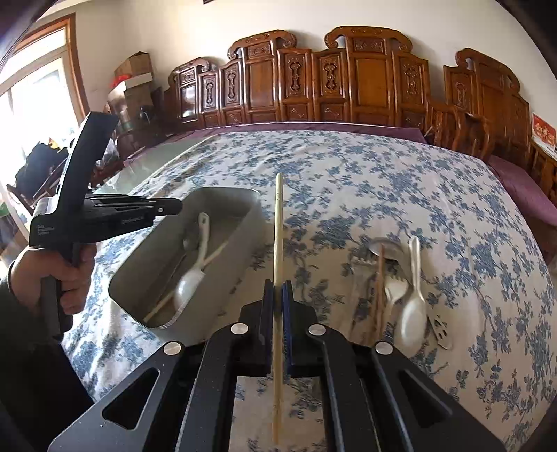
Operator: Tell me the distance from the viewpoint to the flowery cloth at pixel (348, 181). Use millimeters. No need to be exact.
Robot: 365
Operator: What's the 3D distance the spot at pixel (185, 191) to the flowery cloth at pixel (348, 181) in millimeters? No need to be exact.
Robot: 337
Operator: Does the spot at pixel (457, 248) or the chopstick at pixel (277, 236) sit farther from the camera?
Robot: spot at pixel (457, 248)
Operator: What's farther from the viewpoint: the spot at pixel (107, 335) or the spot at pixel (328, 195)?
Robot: spot at pixel (328, 195)
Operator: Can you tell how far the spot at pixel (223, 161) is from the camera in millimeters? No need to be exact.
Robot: 523
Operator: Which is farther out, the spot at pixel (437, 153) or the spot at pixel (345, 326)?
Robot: spot at pixel (437, 153)
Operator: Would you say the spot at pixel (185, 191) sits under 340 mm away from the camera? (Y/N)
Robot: N
